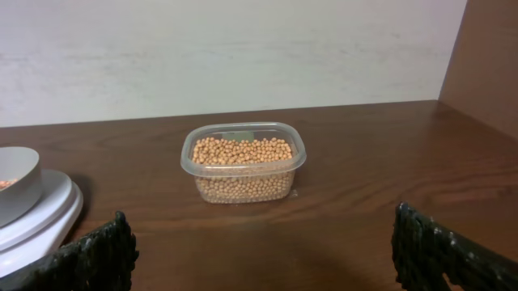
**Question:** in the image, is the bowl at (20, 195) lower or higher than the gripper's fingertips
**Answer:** In the image, the bowl at (20, 195) appears higher than the gripper's fingertips.

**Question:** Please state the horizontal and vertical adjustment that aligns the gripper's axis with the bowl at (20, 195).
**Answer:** It's 25.4 centimetres left and 9.5 centimetres down in the gripper's frame.

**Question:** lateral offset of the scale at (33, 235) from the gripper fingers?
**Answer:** That's 24.3 centimetres left.

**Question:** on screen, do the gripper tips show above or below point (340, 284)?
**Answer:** In the image, the gripper tips are above point (340, 284).

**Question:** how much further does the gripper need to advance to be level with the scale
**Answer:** It's 14.2 centimetres.

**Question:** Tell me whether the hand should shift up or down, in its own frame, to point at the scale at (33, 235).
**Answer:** The gripper should go down.

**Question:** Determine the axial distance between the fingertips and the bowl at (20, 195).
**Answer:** It's 15.7 centimetres.

